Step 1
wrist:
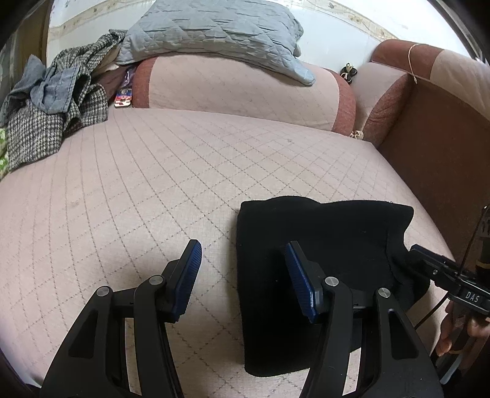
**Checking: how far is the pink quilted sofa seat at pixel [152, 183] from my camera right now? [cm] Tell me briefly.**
24.2 centimeters or so.

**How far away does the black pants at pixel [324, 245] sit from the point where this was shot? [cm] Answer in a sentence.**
The camera is 15.2 centimeters from the black pants at pixel [324, 245].

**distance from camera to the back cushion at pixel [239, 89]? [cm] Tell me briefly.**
Around 49.3 centimeters.

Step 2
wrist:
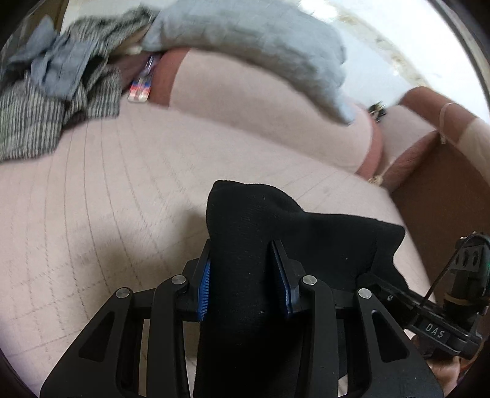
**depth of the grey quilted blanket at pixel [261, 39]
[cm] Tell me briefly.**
About 34.3 centimeters from the camera.

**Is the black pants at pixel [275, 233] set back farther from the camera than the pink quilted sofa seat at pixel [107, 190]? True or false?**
False

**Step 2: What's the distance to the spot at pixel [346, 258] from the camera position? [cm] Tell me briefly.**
Roughly 12.8 centimeters.

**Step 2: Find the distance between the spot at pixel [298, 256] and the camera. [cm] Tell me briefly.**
Approximately 12.4 centimeters.

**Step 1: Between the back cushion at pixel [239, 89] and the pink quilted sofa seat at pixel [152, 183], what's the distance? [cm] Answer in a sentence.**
That's roughly 41.4 centimeters.

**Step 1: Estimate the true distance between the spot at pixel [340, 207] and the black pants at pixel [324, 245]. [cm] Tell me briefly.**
Roughly 4.6 centimeters.

